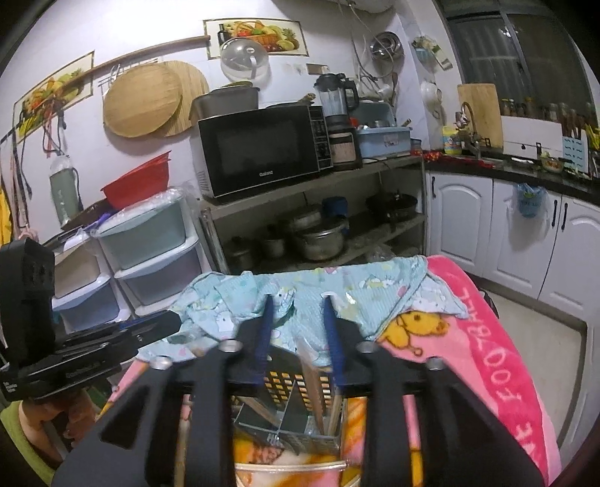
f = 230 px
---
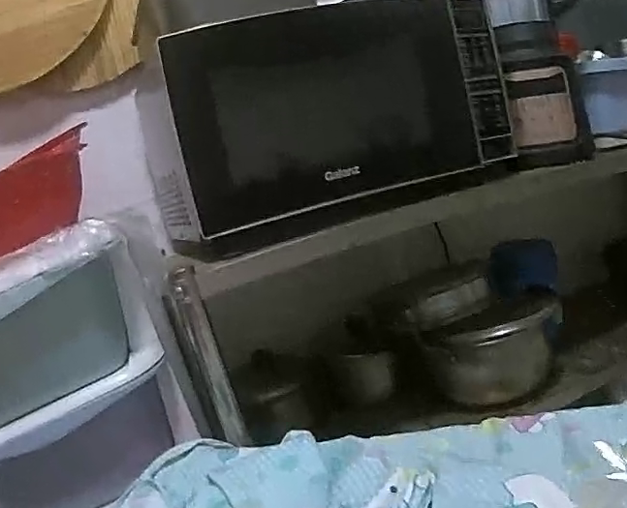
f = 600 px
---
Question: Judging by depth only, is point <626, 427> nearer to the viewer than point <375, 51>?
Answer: Yes

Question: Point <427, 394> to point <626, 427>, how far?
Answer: Best guess: 51.1 cm.

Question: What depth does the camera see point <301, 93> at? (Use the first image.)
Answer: Somewhere near 106.9 cm.

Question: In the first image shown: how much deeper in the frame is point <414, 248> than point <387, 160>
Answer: 30.0 cm more distance.

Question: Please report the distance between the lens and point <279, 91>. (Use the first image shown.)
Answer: Roughly 101.2 cm.

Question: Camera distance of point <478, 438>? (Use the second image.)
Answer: Close to 54.4 cm.

